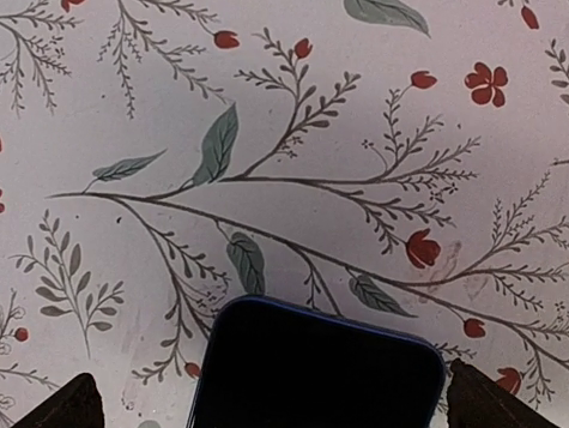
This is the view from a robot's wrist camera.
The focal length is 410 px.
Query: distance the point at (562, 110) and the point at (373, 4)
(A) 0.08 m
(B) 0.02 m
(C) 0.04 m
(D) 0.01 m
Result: A
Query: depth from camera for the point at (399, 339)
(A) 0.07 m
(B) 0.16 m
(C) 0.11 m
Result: C
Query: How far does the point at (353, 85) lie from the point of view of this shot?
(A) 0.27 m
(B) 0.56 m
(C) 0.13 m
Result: C
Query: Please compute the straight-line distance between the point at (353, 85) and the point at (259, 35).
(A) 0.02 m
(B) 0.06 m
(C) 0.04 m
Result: C
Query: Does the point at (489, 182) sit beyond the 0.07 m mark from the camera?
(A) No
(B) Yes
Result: B
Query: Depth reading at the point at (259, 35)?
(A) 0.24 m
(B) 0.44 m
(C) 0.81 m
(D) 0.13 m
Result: D
